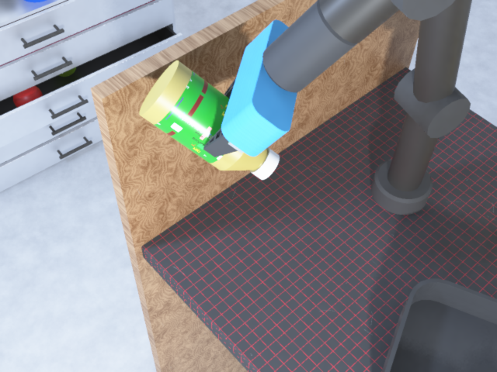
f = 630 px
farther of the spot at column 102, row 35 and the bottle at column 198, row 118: The spot at column 102, row 35.
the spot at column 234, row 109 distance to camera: 51.8cm.
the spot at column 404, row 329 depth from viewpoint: 77.1cm.
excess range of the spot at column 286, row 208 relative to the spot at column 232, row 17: 18.4cm.
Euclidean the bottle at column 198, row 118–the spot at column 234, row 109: 5.9cm.
